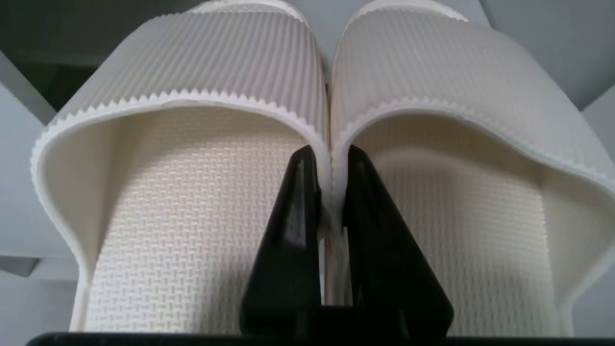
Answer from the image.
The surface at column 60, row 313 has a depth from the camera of 45.3 cm.
